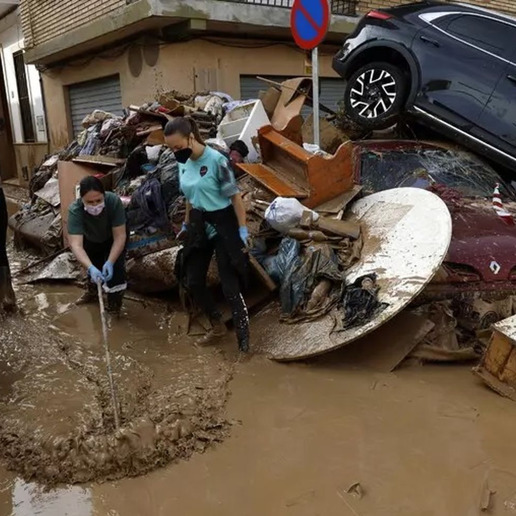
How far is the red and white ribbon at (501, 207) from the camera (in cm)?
450.8
